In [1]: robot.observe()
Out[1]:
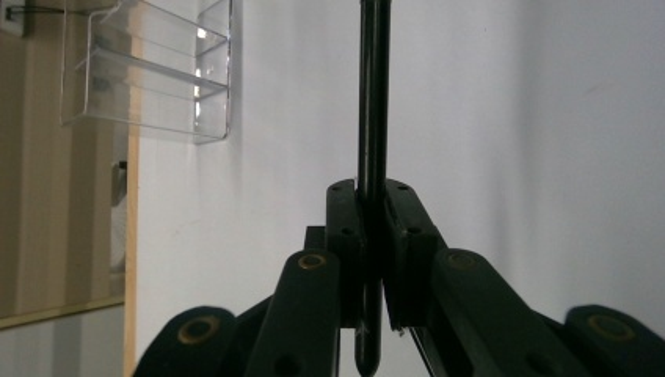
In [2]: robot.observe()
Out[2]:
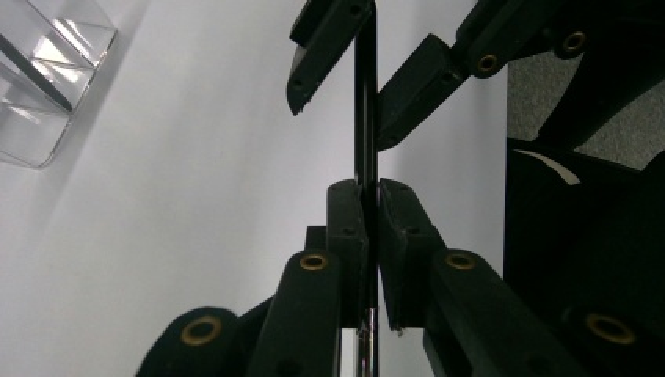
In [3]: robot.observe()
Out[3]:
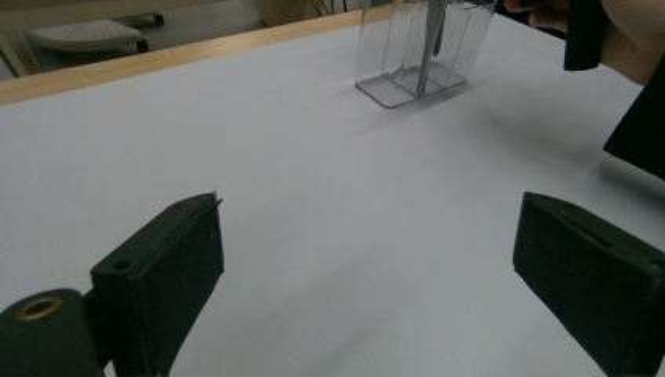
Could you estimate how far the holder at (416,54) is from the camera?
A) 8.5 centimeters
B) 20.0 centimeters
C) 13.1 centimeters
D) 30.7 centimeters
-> D
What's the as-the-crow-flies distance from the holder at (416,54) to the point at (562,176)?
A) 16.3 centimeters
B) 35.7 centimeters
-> A
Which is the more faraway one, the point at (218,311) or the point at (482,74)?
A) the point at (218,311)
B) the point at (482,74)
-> B
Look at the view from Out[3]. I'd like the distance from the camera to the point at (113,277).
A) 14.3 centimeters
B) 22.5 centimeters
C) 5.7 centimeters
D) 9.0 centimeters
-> C
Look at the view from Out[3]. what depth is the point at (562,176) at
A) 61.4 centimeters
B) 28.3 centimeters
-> B
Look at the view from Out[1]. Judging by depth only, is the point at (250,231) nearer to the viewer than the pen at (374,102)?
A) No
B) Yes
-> A
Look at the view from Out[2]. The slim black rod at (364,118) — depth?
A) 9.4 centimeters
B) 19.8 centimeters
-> A
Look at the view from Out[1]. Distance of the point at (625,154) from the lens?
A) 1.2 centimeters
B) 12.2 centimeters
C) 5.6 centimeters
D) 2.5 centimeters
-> B
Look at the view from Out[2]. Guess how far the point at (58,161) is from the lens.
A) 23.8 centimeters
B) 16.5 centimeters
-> A
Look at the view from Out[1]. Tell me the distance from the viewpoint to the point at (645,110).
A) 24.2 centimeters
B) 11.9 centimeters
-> B
